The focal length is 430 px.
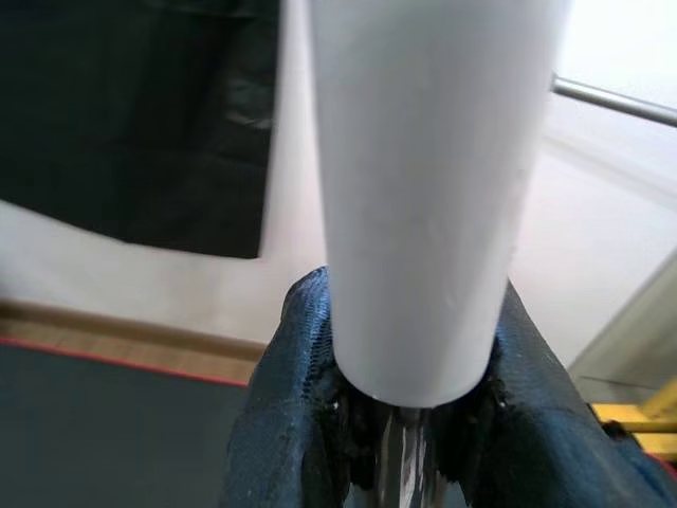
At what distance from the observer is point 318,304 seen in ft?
0.235

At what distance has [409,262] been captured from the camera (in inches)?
2.38

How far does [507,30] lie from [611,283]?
89.7cm

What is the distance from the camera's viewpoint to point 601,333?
2.855 ft

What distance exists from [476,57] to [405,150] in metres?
0.013

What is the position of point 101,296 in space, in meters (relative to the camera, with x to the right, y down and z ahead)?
(-0.496, 0.101, 0.894)

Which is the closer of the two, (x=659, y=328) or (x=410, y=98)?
(x=410, y=98)

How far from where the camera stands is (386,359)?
0.195 feet

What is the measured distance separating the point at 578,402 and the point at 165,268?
0.852m

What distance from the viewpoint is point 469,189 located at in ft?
0.188

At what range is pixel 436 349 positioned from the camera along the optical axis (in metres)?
0.059

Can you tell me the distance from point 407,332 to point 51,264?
0.977m

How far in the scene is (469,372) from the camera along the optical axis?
0.061 m

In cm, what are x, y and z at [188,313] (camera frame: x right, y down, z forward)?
(-31.6, 13.7, 90.5)

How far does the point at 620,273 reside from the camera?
2.569 feet

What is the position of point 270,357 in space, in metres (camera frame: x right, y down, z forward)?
(-0.011, 0.017, 0.067)

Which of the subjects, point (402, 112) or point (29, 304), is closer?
point (402, 112)

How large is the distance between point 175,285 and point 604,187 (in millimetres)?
779

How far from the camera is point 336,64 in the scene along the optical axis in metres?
0.056

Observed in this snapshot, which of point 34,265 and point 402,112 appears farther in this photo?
point 34,265
